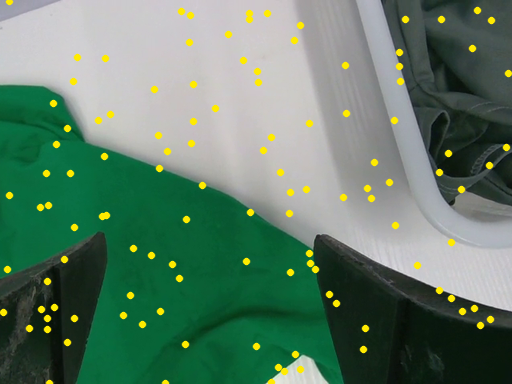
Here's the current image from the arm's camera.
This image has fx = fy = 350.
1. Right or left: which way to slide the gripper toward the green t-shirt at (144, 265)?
left
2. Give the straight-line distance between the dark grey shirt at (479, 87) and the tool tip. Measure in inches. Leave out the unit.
8.3
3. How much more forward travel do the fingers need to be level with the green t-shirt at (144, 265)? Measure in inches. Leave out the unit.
3.1
